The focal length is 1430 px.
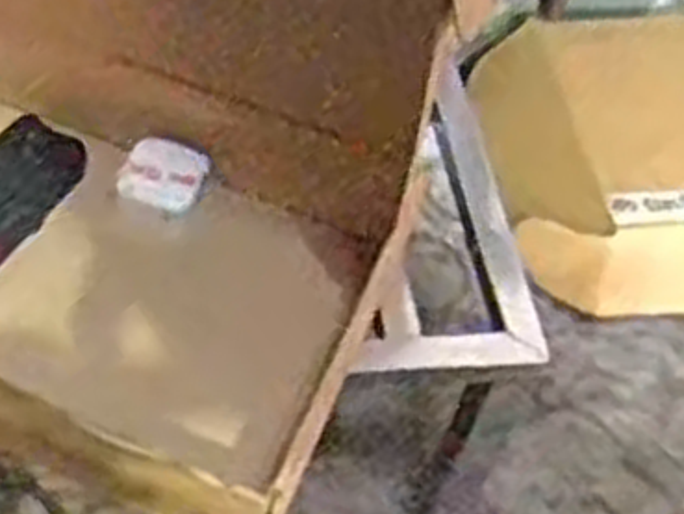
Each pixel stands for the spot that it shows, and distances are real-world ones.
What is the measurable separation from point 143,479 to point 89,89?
0.242 m

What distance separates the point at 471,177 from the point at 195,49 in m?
0.194

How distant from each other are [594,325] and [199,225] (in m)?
0.387

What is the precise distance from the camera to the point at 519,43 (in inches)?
42.85

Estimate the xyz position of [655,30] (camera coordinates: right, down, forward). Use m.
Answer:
(0.236, -0.174, 1.141)

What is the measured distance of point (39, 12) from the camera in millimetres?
748

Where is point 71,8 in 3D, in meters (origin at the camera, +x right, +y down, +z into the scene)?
(-0.142, -0.131, 0.743)

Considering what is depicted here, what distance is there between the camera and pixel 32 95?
0.794 m

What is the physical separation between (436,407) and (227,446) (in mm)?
277

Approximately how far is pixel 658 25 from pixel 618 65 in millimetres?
52

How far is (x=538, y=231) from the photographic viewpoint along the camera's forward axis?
1.034 meters

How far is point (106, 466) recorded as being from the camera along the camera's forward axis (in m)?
0.644

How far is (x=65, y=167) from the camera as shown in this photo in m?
0.803

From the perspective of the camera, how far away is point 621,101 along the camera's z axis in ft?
3.673

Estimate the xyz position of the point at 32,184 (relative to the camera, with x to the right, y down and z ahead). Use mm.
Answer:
(-173, -40, 792)

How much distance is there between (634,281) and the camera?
3.495 feet

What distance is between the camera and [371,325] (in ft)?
2.578
